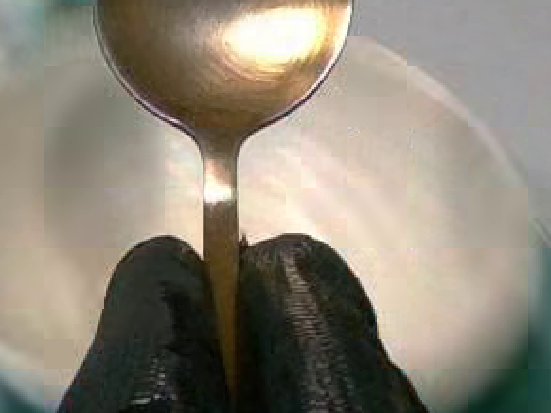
**So how far away from us is the spot at pixel (281, 412) in this picture in cm?**
6.9 centimeters

**please estimate depth for the spot at pixel (91, 144)
Answer in cm.**
23.4 centimeters

**The spot at pixel (131, 80) and the spot at pixel (498, 69): which is further from the camera?**
the spot at pixel (498, 69)

